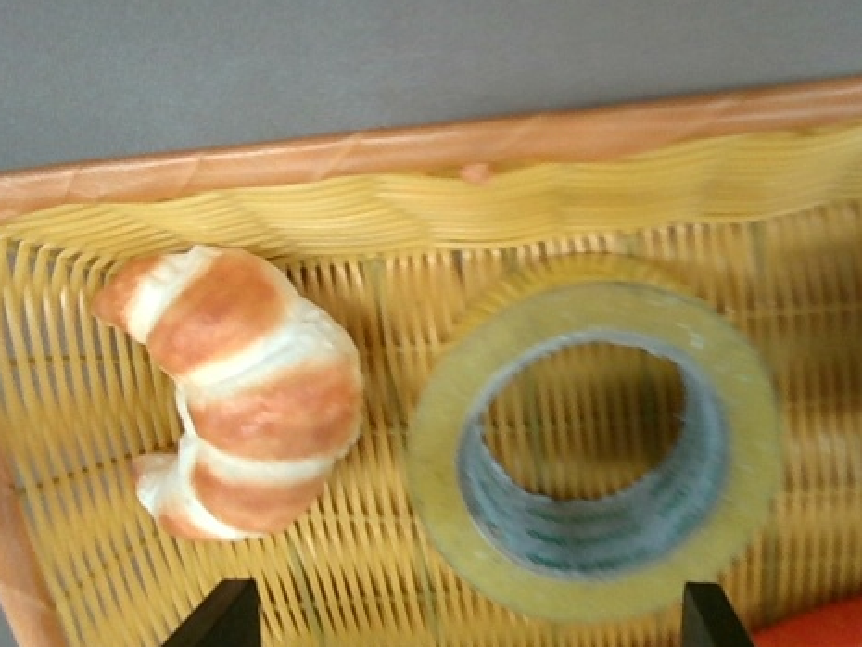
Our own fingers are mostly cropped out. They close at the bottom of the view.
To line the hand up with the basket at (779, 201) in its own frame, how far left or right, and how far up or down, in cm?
9.4 to the right / 10.5 up
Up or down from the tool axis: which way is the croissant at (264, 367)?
up
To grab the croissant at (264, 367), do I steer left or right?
left
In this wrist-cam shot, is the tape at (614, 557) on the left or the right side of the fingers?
right
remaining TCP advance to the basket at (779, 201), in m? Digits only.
0.074
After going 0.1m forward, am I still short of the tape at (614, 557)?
no
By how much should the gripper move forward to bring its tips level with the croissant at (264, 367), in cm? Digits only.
5.1
